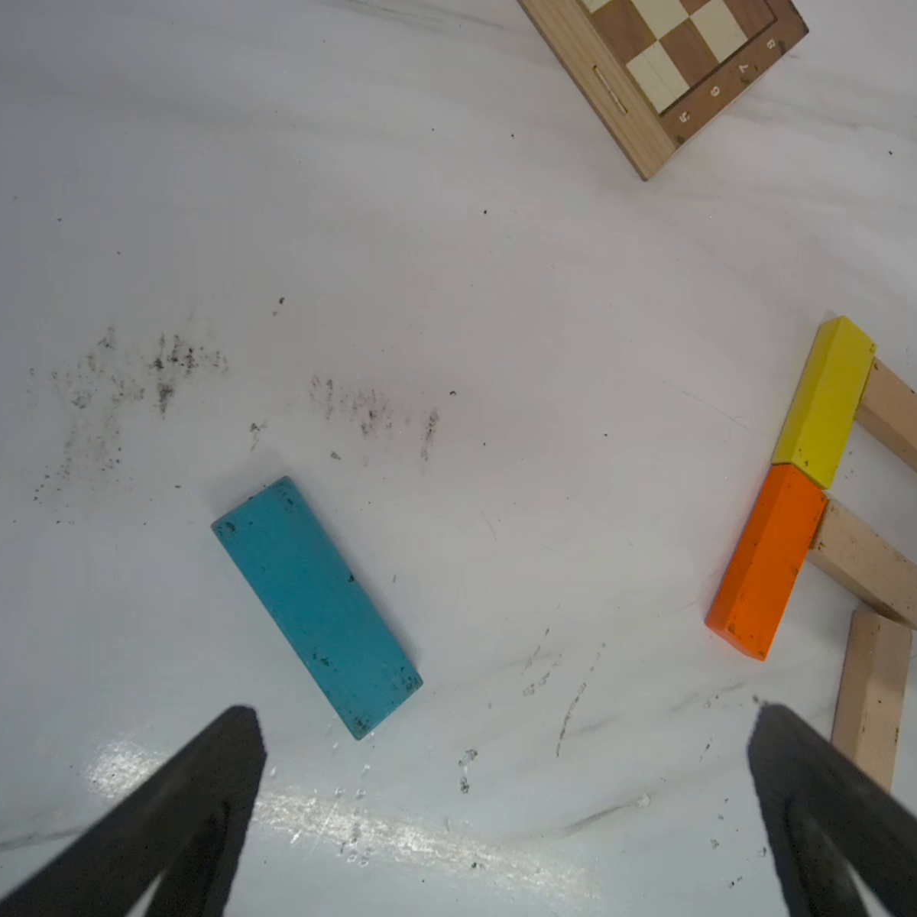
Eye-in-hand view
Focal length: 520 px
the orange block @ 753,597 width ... 0.033 m.
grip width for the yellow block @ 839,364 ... 0.034 m.
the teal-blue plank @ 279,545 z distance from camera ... 0.183 m.
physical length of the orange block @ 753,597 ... 0.090 m.
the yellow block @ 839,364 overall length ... 0.087 m.
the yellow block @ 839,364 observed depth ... 0.281 m.
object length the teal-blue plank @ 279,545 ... 0.088 m.
